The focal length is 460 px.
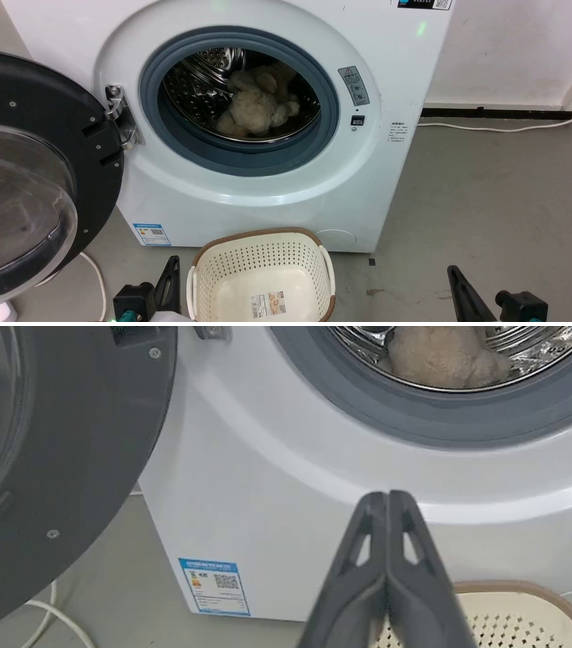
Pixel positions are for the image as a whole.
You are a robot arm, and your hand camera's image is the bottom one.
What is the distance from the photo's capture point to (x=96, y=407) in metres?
0.339

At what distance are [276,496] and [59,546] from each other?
0.178 metres

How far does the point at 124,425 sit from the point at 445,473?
0.271 meters

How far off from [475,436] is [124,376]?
27.9cm

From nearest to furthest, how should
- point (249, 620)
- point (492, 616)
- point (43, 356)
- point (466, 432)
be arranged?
1. point (43, 356)
2. point (466, 432)
3. point (492, 616)
4. point (249, 620)

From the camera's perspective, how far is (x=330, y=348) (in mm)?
399

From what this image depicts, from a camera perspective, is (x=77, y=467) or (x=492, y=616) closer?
(x=77, y=467)

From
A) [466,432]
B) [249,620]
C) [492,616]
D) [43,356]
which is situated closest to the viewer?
[43,356]

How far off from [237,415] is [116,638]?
1.305ft

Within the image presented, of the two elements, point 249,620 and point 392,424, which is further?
point 249,620

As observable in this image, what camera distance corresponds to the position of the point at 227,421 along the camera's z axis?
420 mm

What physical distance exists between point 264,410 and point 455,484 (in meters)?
0.194

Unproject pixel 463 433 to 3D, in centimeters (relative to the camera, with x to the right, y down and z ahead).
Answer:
(15.6, -4.8, 38.7)

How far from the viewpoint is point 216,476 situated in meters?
0.466

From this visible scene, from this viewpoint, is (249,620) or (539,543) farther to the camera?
(249,620)

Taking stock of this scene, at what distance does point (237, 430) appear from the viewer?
0.426 meters

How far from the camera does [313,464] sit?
17.70 inches

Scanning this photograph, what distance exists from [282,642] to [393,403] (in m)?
0.365

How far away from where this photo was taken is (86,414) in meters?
0.339

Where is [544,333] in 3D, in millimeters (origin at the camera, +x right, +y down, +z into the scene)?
(386, -236, 619)

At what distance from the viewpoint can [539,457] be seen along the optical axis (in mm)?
380

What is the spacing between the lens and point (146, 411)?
35.7 centimetres

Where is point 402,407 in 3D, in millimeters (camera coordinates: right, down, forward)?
(104, -72, 404)
